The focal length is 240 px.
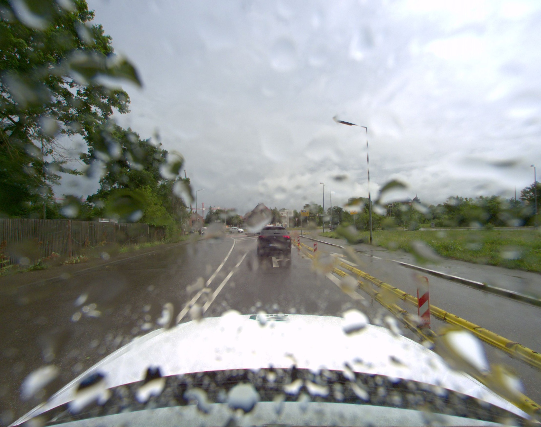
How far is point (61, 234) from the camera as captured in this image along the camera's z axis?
1117 centimetres

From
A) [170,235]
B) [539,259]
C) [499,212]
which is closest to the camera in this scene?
[539,259]

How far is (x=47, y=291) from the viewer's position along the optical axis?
8870 millimetres

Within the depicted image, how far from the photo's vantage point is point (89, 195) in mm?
30130

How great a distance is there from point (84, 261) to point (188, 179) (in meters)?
30.5

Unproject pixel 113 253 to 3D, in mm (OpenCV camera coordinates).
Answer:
(-9581, 2435, 14050)

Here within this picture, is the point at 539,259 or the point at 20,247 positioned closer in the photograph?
the point at 539,259

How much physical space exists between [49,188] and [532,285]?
82.9ft

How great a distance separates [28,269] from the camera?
29.0 ft

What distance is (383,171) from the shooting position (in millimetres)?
17882

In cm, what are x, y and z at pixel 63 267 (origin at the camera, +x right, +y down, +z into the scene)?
(-877, 224, 967)

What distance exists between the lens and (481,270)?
697cm

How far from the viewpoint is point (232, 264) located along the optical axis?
9.23 meters

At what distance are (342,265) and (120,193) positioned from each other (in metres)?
27.9

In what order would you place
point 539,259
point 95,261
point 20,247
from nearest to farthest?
point 539,259 → point 20,247 → point 95,261

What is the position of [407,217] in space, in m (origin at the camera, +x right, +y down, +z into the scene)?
(23.50, 0.81, 41.29)

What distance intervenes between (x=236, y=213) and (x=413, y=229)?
99.2ft

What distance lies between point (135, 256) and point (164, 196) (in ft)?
68.0

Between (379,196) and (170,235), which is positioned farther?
(170,235)

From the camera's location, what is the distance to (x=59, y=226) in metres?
11.0

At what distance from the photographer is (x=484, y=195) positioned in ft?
195

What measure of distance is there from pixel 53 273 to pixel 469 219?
87.8 metres

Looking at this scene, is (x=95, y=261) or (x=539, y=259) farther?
(x=95, y=261)
